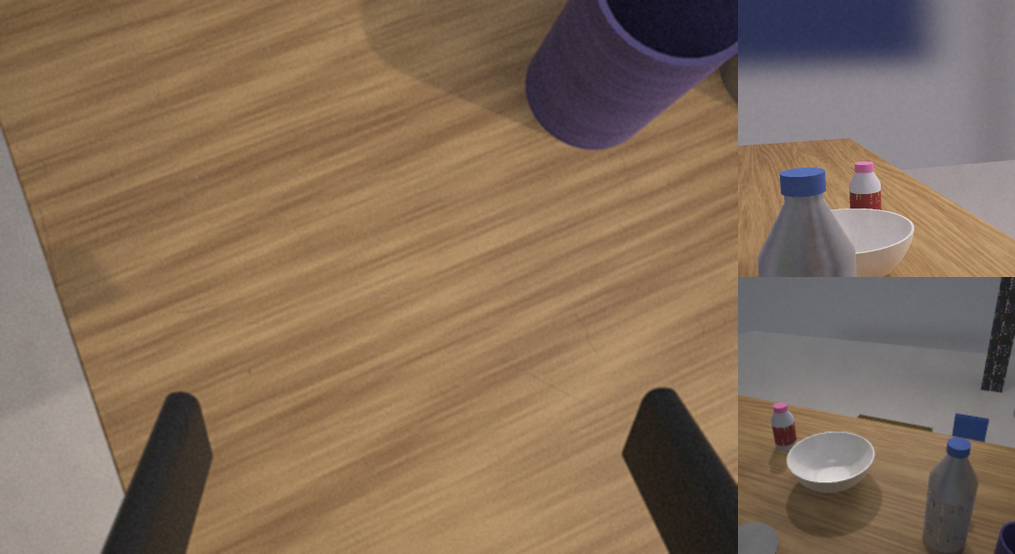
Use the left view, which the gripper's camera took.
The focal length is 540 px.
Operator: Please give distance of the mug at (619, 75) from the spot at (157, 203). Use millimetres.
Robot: 210 millimeters
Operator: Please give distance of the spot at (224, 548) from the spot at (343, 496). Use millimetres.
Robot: 55 millimeters
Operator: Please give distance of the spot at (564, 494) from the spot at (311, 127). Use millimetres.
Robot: 210 millimeters
